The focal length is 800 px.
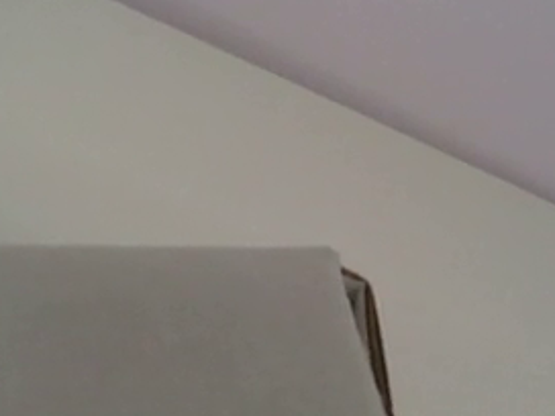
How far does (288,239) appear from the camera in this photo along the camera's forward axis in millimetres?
413

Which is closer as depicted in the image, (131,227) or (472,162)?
(131,227)

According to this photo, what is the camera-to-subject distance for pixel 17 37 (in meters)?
0.432

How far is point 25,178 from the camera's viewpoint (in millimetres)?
366

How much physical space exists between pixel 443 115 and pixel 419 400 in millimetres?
237

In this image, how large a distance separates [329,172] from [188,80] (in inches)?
3.89

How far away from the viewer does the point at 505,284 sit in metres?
0.466

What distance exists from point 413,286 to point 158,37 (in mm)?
215

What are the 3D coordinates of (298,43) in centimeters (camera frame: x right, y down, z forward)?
(1.4, -10.8, 52.8)

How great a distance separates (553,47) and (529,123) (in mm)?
58

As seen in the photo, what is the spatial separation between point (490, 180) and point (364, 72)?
0.374ft

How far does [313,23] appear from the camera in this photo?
0.517 meters

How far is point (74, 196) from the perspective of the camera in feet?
1.217

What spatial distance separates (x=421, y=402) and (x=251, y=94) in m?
0.217

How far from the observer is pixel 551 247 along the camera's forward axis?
516 mm

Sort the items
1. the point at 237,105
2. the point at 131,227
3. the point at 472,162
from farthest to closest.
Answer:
the point at 472,162, the point at 237,105, the point at 131,227

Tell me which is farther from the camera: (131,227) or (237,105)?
(237,105)

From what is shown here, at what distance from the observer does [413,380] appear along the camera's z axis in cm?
38.1

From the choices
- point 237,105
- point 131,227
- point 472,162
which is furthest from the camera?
point 472,162

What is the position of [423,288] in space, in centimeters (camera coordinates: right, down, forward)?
(8.0, 4.4, 43.2)

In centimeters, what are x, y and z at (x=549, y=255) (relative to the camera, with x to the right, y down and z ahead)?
(17.6, 3.1, 50.9)

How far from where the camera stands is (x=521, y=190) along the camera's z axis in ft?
1.816
